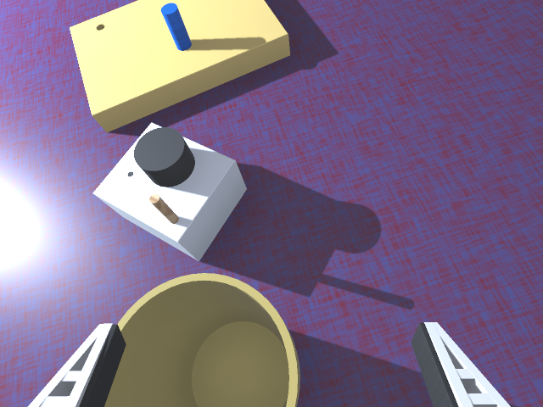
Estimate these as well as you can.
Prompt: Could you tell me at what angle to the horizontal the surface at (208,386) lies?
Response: 0 deg.

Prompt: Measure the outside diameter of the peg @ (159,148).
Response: 0.033 m.

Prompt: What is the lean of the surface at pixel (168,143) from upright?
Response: 90 deg.

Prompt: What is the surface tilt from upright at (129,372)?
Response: 1 deg.

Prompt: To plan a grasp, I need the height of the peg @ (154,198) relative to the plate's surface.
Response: 0.030 m.

